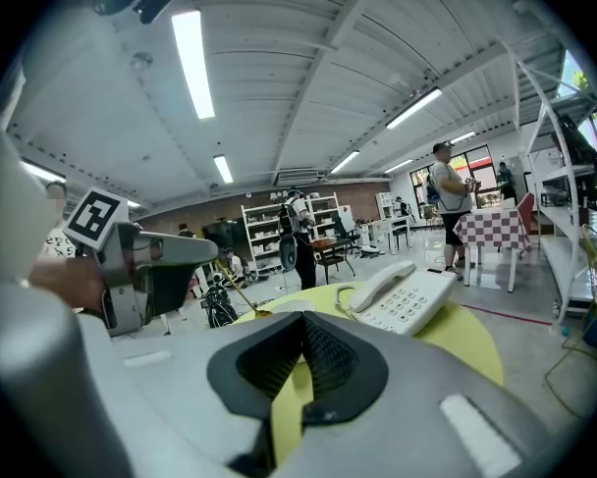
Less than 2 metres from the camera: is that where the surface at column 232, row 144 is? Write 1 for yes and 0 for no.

0

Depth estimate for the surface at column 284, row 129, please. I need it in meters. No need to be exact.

Maybe 2.3 metres.

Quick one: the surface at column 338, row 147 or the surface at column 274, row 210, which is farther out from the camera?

That's the surface at column 274, row 210.

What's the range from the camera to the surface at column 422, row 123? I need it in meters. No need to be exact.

It's 2.1 metres away.

